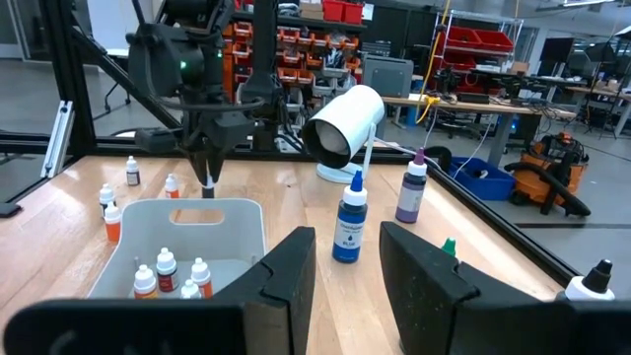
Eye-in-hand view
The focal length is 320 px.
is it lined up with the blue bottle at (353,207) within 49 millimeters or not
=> no
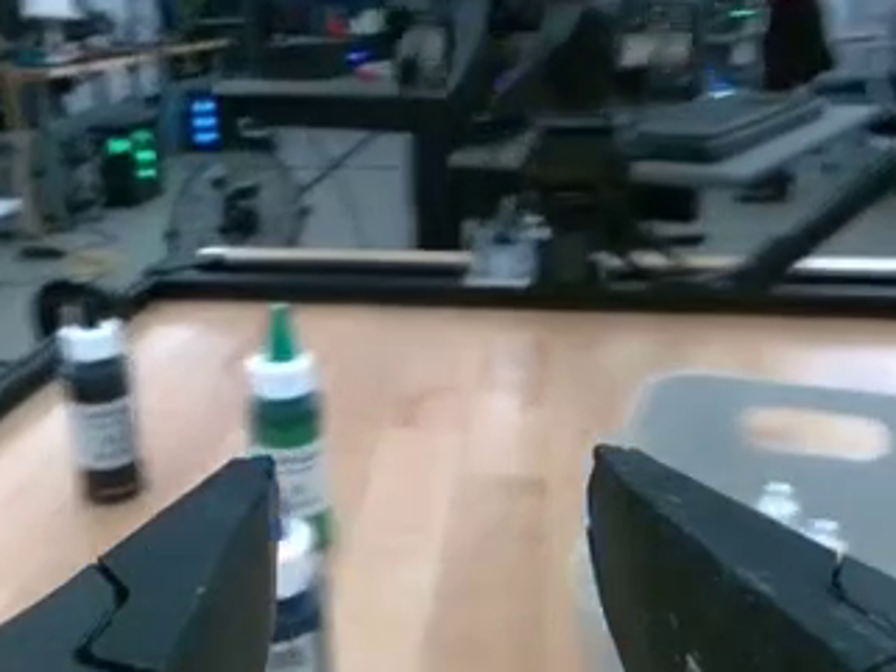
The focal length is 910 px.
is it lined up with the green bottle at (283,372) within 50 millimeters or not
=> no
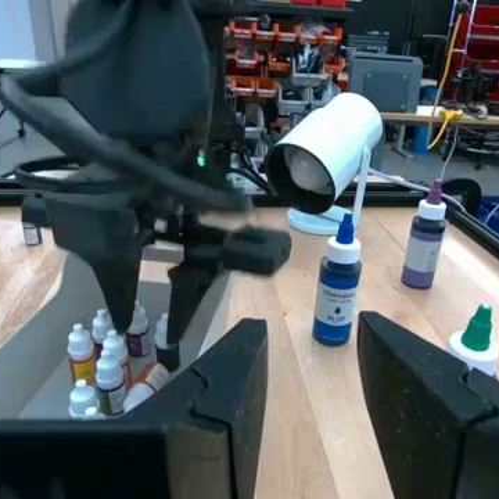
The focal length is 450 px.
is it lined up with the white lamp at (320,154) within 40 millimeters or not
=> no
